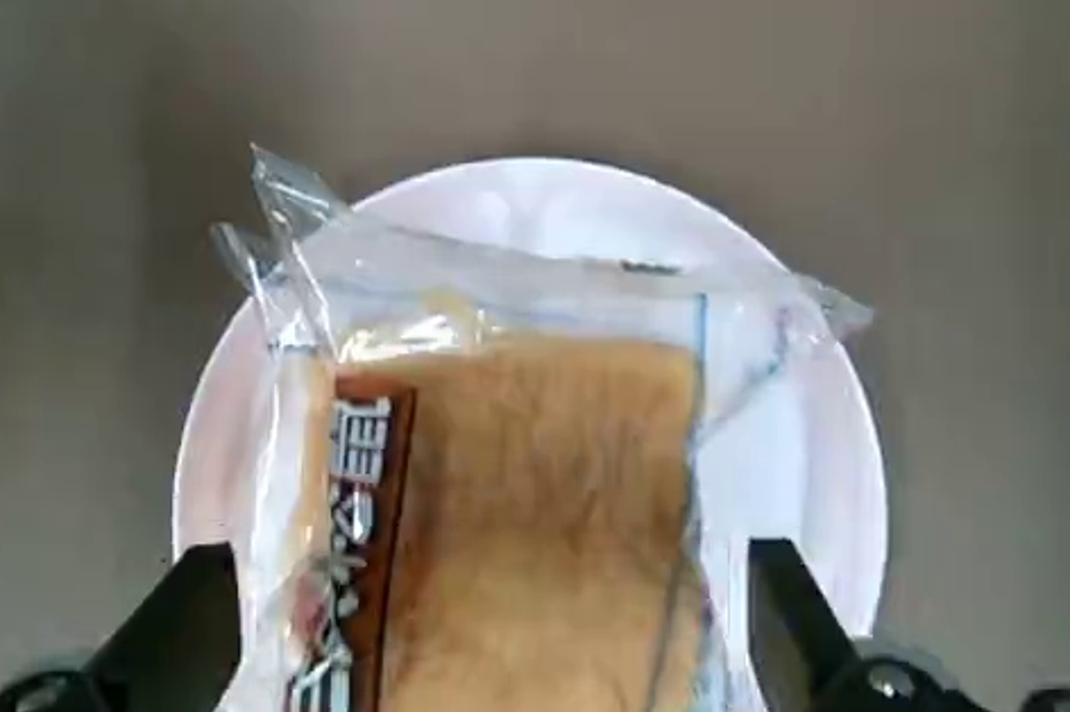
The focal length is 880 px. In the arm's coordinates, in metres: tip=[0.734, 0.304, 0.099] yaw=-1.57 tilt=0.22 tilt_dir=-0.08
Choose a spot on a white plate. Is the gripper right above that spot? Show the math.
White plate: pixel (549, 207)
Going straight down, the gripper lands at: (504, 526)
Error right in the image ~ 0.010 m
Error up in the image ~ 0.072 m
Image right, in the arm's axes = (cos(yaw), sin(yaw)) = (cos(-1.57), sin(-1.57)) = (0.001, -1.000)
Image up, in the arm's axes = (-sin(yaw), cos(yaw)) = (1.000, 0.001)
Move = error right * image right + error up * image up = 0.010 * (0.001, -1.000) + 0.072 * (1.000, 0.001) = (0.072, -0.010) m
Goal = tip + move = (0.734, 0.304) + (0.072, -0.010) = (0.806, 0.294) m
Distance to move = sqrt(0.072**2 + (-0.010)**2) = 0.073 m
Lined up (within 0.02 m)? 0.073 >= 0.02, so no
